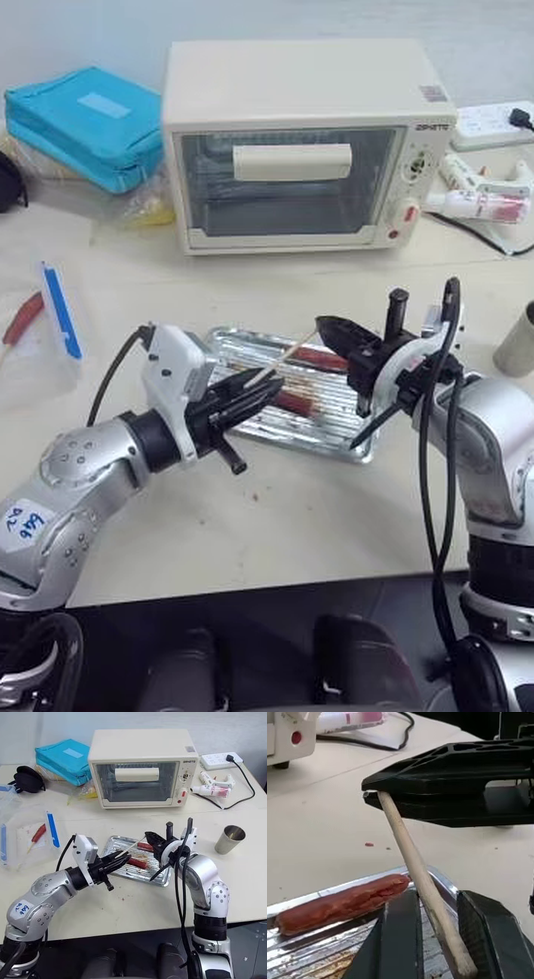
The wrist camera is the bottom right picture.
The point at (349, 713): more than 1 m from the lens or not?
no

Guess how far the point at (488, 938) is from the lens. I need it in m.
0.071 m

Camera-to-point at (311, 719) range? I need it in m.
0.367 m

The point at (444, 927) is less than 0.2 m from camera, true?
yes

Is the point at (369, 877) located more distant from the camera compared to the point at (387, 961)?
yes

